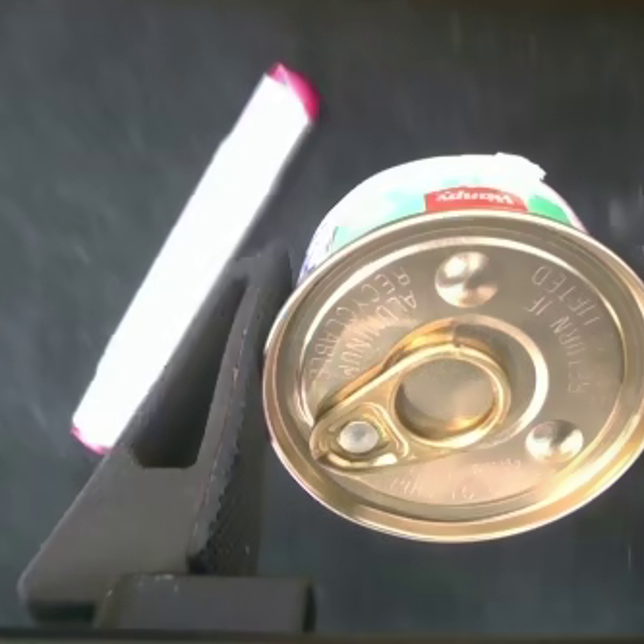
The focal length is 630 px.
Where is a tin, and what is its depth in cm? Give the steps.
Pixel: (465, 383)
Edge pixels: (323, 223), (584, 504)
Apparent size = √((584 − 323)² + (504 − 223)²) = 384 px
Physical size ≈ 7.3 cm
Distance = focal length × physical size / apparent size = 630 × 7.3 / 384 = 12.0 cm
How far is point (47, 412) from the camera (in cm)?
24.1
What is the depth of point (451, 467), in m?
0.119
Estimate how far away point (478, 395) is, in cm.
11.3
